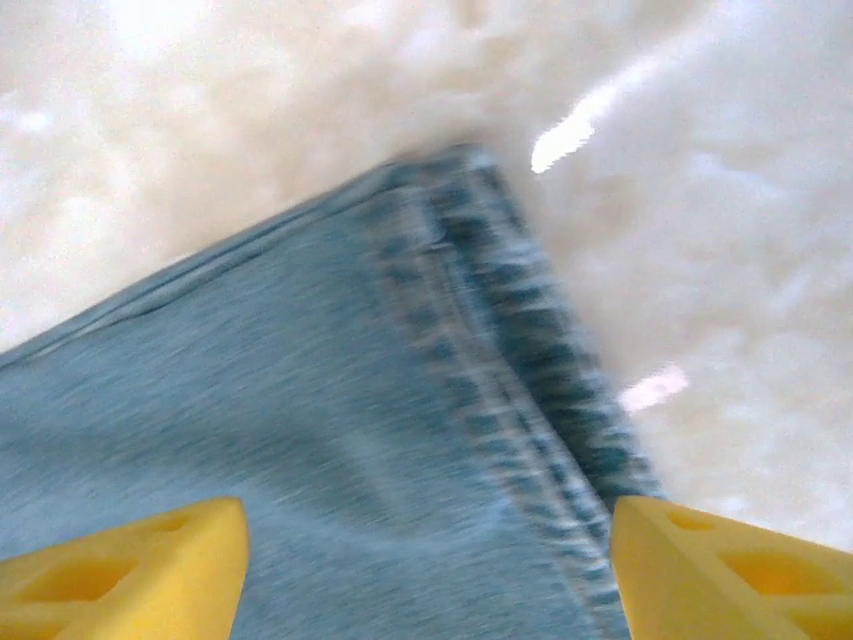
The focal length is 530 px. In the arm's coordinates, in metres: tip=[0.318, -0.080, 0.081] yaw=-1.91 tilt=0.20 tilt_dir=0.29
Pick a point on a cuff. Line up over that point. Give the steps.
Cuff: pixel (533, 387)
Spot straight below the gripper: (455, 375)
Error right in the picture ≈ 0.023 m
Error up in the picture ≈ -0.003 m
Picture right, in the arm's axes = (cos(yaw), sin(yaw)) = (cos(-1.91), sin(-1.91)) = (-0.333, -0.943)
Picture up, in the arm's axes = (-sin(yaw), cos(yaw)) = (0.943, -0.333)
Move = error right × picture right + error up × picture up = 0.023 × (-0.333, -0.943) + (-0.003) × (0.943, -0.333) = (-0.010, -0.021) m
Goal = tip + move = (0.318, -0.080) + (-0.010, -0.021) = (0.308, -0.101) m
Distance to move = √((-0.010)² + (-0.021)²) = 0.023 m
Lined up to begin with (within 0.02 m)? 0.023 ≥ 0.02, so no
